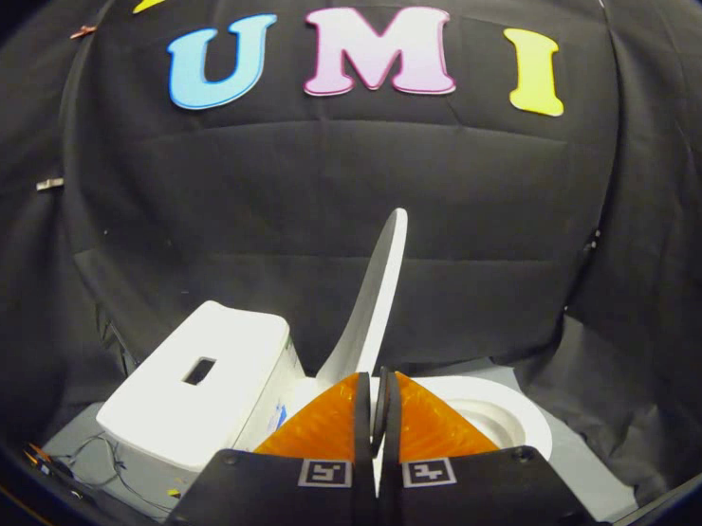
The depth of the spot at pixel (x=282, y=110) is 25.6 inches.
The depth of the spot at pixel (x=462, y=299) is 33.6 inches.
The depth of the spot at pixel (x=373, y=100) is 24.6 inches.
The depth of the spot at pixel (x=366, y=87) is 24.1 inches.
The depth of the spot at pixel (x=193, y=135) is 27.0 inches.
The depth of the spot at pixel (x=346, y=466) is 2.6 inches.
